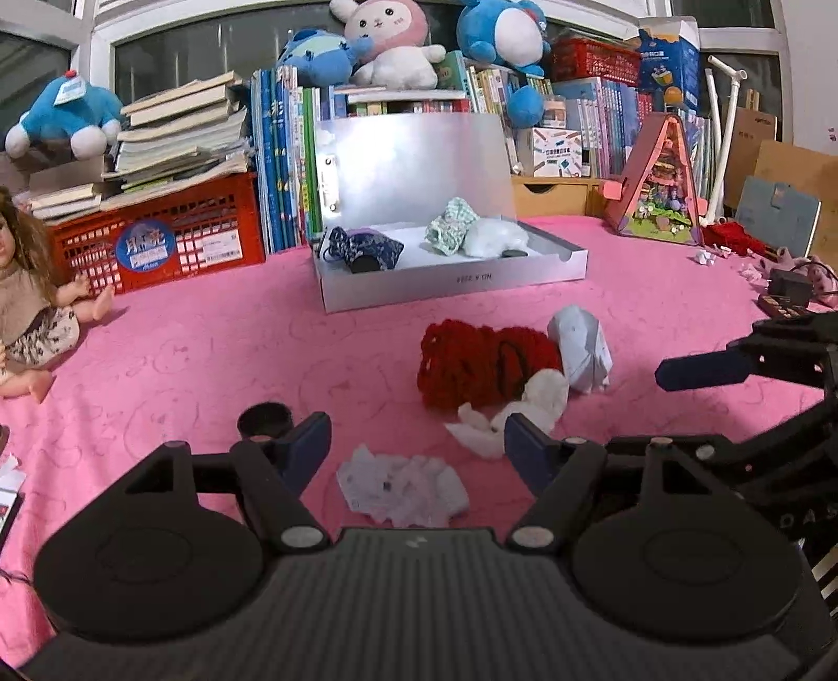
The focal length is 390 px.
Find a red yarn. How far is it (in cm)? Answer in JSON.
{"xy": [484, 367], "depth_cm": 22.1}
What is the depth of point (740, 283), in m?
0.43
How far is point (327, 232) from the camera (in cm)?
56.1
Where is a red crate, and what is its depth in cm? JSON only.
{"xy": [577, 57], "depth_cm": 64.9}
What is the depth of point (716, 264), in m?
0.51
